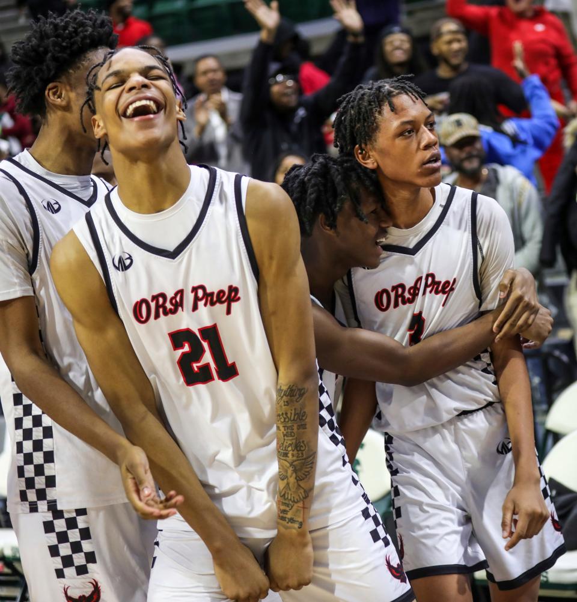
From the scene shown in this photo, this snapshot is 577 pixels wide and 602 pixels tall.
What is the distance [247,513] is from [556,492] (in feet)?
6.77

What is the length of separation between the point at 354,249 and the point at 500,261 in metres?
0.46

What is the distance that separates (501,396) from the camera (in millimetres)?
2918

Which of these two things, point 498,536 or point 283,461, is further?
point 498,536

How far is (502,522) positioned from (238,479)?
83 centimetres

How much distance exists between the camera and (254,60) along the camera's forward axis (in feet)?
21.5

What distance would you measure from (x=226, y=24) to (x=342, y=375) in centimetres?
930

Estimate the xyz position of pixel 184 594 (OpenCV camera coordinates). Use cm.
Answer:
(-27, 75, 232)

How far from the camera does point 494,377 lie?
296 centimetres

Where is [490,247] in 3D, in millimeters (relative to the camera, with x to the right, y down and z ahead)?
(635, -167, 2844)

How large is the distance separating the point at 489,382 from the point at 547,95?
4348 mm

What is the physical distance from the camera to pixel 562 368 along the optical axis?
226 inches

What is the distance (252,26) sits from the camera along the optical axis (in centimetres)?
1128

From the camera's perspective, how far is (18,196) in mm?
2660

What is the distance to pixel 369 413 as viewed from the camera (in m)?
3.02

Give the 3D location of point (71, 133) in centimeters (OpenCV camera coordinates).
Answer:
(-68, -52, 283)

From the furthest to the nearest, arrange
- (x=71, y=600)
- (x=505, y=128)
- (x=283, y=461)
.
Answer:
(x=505, y=128), (x=71, y=600), (x=283, y=461)

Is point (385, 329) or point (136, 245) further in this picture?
point (385, 329)

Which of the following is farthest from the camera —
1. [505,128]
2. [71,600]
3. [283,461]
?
[505,128]

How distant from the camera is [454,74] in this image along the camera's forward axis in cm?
664

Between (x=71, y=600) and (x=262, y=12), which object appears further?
(x=262, y=12)

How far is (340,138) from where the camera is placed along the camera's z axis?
2.96 meters

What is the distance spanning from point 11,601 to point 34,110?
8.34ft
